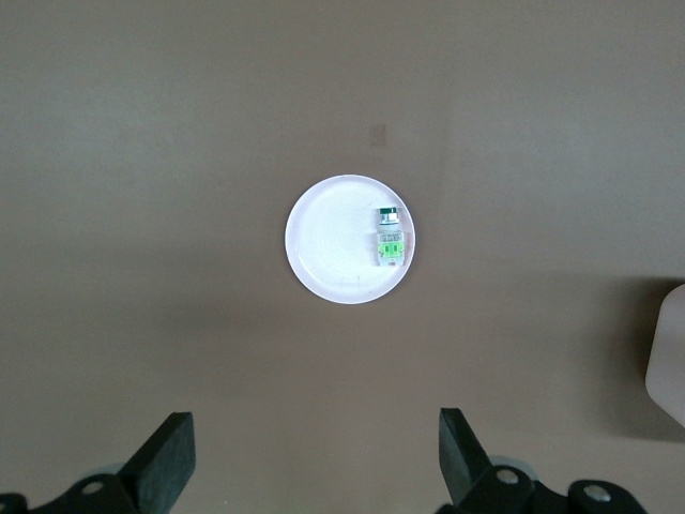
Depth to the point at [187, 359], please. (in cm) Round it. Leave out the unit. 65
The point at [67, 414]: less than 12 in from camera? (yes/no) No.
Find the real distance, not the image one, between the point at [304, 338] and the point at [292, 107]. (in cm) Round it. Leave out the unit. 34
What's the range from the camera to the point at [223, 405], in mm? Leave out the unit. 657
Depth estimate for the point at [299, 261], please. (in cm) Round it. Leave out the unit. 61
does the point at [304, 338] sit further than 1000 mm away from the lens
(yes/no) No.
